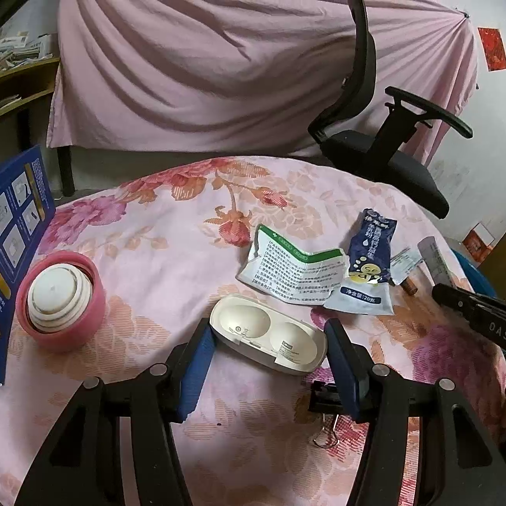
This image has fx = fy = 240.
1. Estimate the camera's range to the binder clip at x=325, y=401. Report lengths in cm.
9.5 cm
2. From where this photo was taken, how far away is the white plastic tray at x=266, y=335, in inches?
4.3 in
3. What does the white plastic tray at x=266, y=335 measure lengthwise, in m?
0.059 m
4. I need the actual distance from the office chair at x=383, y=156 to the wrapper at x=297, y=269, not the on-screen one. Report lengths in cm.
48.9 cm
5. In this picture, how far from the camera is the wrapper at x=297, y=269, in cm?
16.5 cm
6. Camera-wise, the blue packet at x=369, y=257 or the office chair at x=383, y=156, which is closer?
The blue packet
